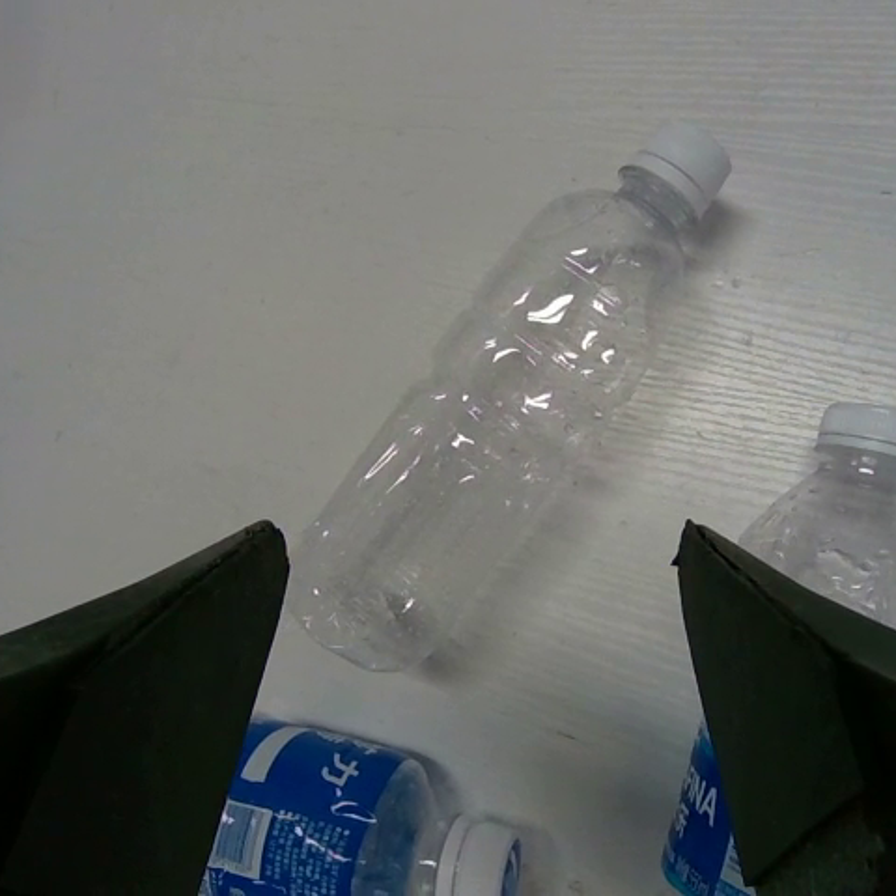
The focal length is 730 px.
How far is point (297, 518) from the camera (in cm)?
32.1
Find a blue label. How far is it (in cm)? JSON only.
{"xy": [297, 816], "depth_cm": 24.0}
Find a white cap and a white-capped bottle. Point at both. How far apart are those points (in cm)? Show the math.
White cap: at (684, 154), depth ~ 23.7 cm
White-capped bottle: at (551, 346), depth ~ 24.7 cm
Gap across the image ~ 7.5 cm
Depth gap = 24.7 - 23.7 = 1.0 cm
Distance = sqrt(gap across the image**2 + depth gap**2) = sqrt(7.5**2 + 1.0**2) = 7.6 cm
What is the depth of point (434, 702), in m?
0.289
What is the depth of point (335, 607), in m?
0.241
